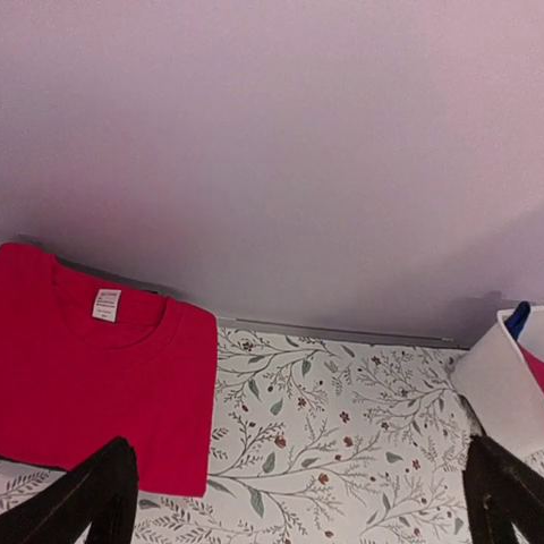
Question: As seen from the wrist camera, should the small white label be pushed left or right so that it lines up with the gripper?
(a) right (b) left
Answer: (a) right

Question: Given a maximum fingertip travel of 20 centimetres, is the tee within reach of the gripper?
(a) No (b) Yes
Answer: (a) No

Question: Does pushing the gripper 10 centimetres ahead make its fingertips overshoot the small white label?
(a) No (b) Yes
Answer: (a) No

